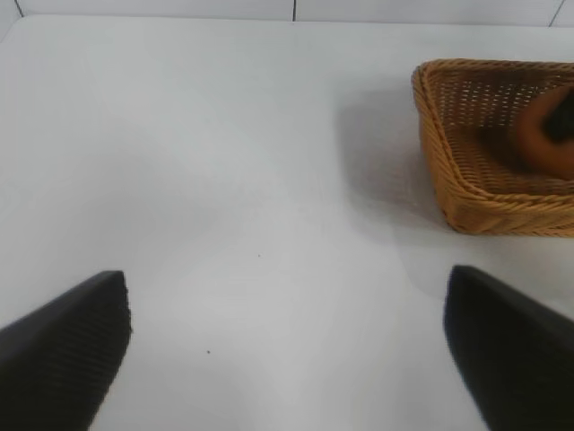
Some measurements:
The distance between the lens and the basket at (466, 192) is 0.37 m.
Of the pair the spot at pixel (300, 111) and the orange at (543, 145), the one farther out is the spot at pixel (300, 111).
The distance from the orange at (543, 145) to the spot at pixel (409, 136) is 0.14 m.
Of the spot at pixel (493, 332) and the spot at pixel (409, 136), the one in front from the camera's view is the spot at pixel (493, 332).
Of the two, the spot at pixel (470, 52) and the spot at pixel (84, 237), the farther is the spot at pixel (470, 52).
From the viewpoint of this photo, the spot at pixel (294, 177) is 0.49 m away.
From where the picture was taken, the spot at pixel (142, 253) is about 0.42 m away.
